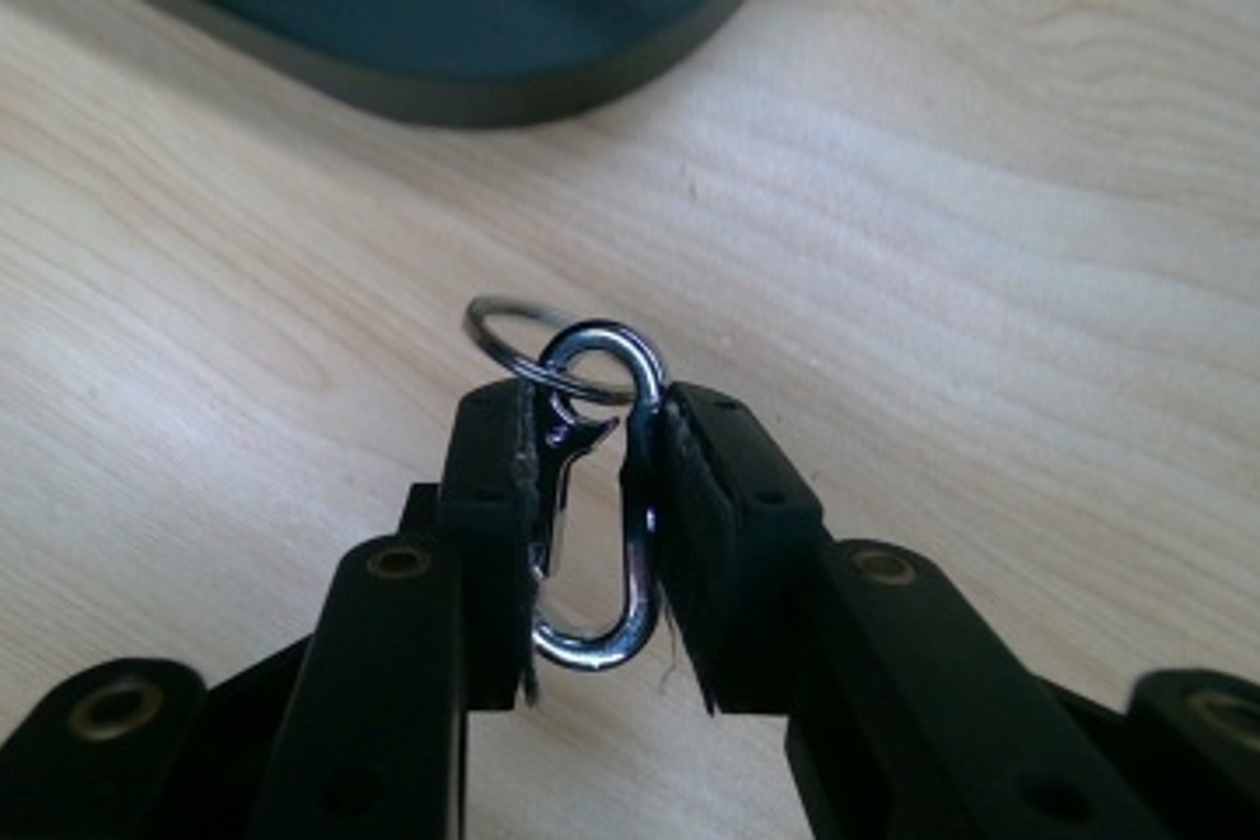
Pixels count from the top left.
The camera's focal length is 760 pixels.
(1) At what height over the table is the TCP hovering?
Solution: I'd estimate 6.0 cm.
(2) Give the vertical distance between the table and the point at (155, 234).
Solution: It's 0.0 cm up.
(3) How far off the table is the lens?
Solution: The camera is at 17.2 cm.
